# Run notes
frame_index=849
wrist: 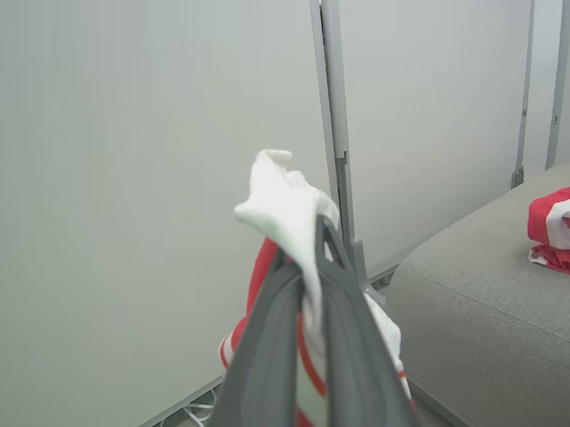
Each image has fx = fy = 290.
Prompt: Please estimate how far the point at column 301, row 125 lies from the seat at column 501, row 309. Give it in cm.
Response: ~51.1 cm

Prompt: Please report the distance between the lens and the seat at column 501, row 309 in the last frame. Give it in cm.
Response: Around 36.9 cm.

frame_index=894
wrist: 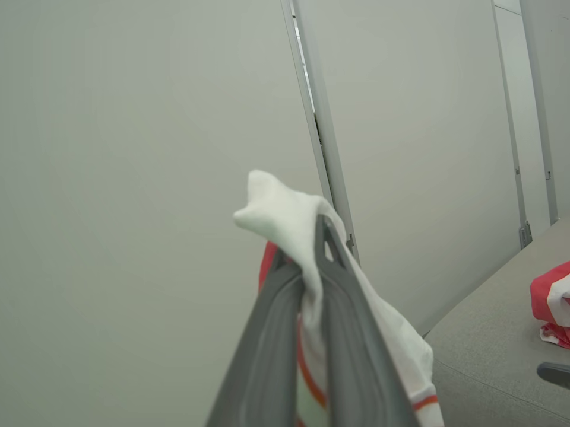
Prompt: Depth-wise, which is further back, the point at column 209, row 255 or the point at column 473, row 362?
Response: It would be the point at column 209, row 255.

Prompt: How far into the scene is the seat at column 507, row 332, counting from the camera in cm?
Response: It's about 45.7 cm away.

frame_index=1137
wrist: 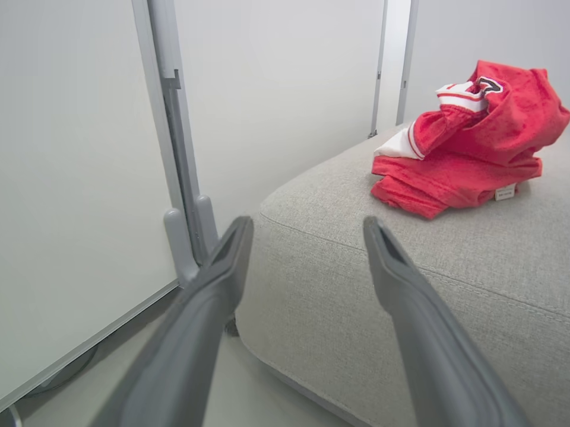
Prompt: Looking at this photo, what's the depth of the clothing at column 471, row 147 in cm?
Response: Around 28.0 cm.

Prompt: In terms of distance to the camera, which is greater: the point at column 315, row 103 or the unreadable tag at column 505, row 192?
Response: Farther: the point at column 315, row 103

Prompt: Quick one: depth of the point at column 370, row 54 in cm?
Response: Looks like 117.9 cm.

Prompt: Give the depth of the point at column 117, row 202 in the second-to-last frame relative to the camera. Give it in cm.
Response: It's about 53.0 cm away.

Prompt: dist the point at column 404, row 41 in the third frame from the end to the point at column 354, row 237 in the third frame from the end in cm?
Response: The distance is about 56.1 cm.

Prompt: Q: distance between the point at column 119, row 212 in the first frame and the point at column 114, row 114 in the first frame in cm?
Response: Somewhere around 15.9 cm.

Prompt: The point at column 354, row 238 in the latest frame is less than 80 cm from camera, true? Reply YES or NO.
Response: YES

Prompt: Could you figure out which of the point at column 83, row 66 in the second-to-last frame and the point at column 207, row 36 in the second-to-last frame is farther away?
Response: The point at column 207, row 36 in the second-to-last frame is further.

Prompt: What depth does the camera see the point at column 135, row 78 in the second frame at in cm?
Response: Close to 52.9 cm.

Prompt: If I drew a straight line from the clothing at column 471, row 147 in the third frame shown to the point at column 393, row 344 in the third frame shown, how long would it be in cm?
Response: They're about 21.6 cm apart.

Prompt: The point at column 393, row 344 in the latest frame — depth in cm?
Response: Estimated at 27.7 cm.

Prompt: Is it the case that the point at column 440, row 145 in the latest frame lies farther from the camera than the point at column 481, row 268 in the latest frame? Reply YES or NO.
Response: YES

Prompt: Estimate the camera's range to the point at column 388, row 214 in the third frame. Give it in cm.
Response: Depth: 31.9 cm.

